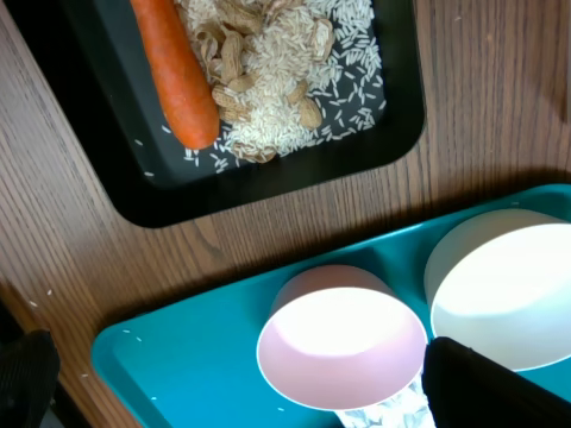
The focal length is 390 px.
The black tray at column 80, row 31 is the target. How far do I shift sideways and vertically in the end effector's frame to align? 4 inches left / 3 inches up
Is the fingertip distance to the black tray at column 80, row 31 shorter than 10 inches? yes
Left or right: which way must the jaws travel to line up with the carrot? left
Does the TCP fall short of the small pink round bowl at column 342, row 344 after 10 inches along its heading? no
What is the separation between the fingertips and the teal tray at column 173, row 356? 11 inches
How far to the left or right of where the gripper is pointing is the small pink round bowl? 3 inches right
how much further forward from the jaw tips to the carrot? 6 inches
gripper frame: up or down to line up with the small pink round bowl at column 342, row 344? down
